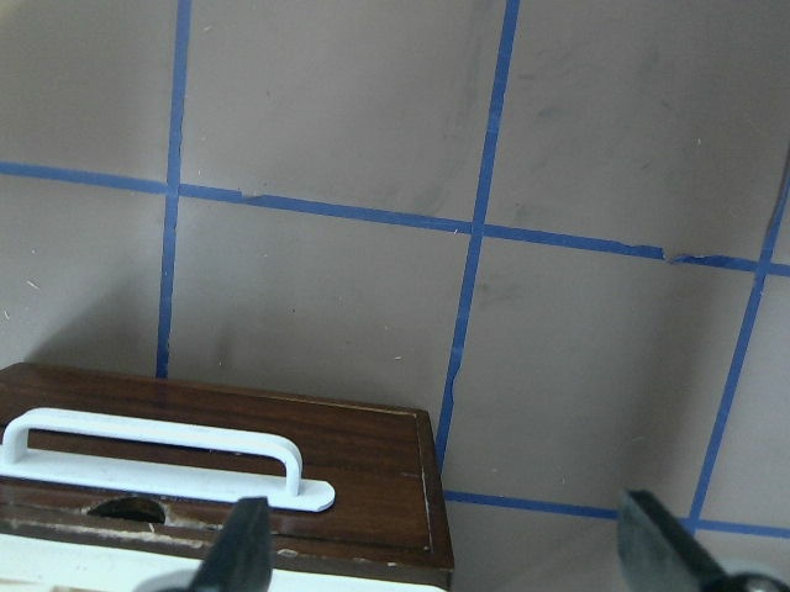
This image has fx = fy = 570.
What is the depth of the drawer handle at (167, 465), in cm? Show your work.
Physical size ≈ 3.9 cm
Edges: (164, 494), (173, 423)
Apparent size = √((173 - 164)² + (494 - 423)²) = 72 px
Depth = focal length · physical size / apparent size = 570 · 3.9 / 72 = 30.9 cm
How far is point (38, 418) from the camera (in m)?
0.32
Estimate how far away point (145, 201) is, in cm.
45.1
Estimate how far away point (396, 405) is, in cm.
48.7
